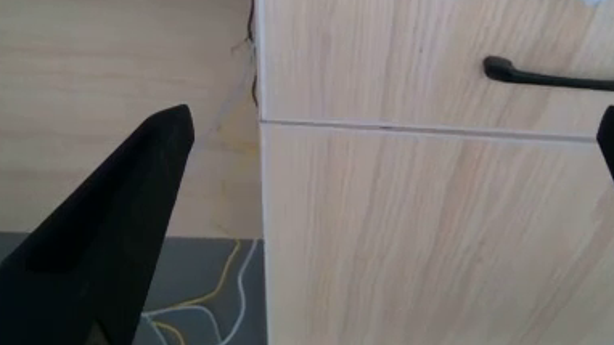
Input: I'd like to know the distance between the surface at column 521, row 56 and the cabinet drawers seen at column 491, row 21.
Output: Best guess: 4.1 centimeters.
Input: I'd like to know the distance between the surface at column 497, row 334 and the surface at column 479, row 28.
Output: Best guess: 44.8 centimeters.
Input: I'd like to know the distance between the surface at column 389, row 297 and the surface at column 130, row 28.
Output: Best guess: 64.0 centimeters.
Input: I'd like to know the distance between the surface at column 582, row 280 and the surface at column 446, row 108.
Output: Best guess: 31.1 centimeters.
Input: Of the cabinet drawers seen at column 491, row 21 and the surface at column 446, row 108, which has the smaller depth?
Output: That's the cabinet drawers seen at column 491, row 21.
Input: Which lies at the greater depth: the surface at column 521, row 56 or the surface at column 582, row 280?
Output: The surface at column 582, row 280 sits farther back.
